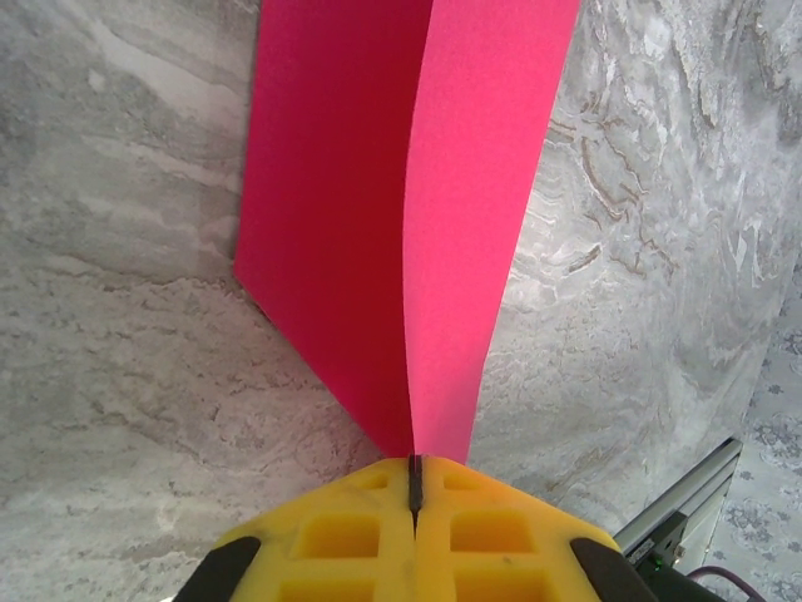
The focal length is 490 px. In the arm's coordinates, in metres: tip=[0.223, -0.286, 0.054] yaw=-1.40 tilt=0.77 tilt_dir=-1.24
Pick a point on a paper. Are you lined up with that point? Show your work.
Paper: pixel (399, 118)
Going straight down, the gripper lands at: (294, 402)
Offset right in the picture ≈ 0.000 m
Offset up in the picture ≈ 0.065 m
Picture right, in the arm's axes = (cos(yaw), sin(yaw)) = (cos(-1.40), sin(-1.40)) = (0.170, -0.985)
Picture up, in the arm's axes = (-sin(yaw), cos(yaw)) = (0.985, 0.170)
Move = offset right * picture right + offset up * picture up = 0.000 * (0.170, -0.985) + 0.065 * (0.985, 0.170) = (0.064, 0.011) m
Target = tip + move = (0.223, -0.286) + (0.064, 0.011) = (0.287, -0.275) m
Length of the move = sqrt(0.064^2 + 0.011^2) = 0.065 m
Lined up (within 0.02 m)? 0.065 >= 0.02, so no
